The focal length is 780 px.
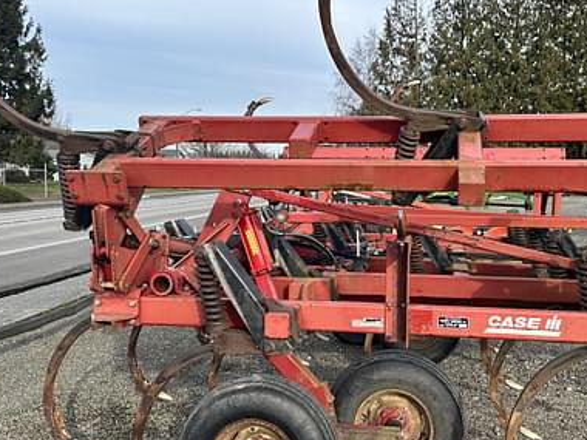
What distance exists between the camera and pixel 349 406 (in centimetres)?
370

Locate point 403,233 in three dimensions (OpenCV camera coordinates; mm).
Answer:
(568, 72, 3992)

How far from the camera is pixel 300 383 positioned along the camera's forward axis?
356 cm

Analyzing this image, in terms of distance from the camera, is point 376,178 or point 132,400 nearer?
point 376,178

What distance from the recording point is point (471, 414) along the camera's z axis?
4.84 m

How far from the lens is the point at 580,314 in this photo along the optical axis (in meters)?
3.32

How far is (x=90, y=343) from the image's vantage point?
22.5 feet

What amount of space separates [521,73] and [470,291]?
78.8ft

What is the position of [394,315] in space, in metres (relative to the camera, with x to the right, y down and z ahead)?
(0.46, 0.44, 3.55)

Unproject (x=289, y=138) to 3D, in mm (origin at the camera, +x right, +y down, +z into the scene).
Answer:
(-19, -462, 4448)

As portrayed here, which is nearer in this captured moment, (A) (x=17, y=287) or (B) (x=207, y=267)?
(B) (x=207, y=267)

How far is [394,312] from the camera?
140 inches

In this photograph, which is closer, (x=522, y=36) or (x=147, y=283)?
(x=147, y=283)

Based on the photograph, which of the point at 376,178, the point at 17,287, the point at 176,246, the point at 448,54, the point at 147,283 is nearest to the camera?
the point at 376,178

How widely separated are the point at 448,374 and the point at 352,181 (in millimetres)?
3056

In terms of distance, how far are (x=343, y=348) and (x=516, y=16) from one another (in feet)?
81.4

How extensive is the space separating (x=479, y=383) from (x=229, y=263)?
9.02ft

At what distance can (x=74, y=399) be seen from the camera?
5290 millimetres

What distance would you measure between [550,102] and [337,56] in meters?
25.0

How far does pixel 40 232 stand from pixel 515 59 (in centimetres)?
1695

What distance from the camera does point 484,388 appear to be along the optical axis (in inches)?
214

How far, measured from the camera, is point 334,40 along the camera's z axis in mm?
3133

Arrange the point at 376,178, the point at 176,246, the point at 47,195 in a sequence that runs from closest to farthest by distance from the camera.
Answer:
1. the point at 376,178
2. the point at 176,246
3. the point at 47,195
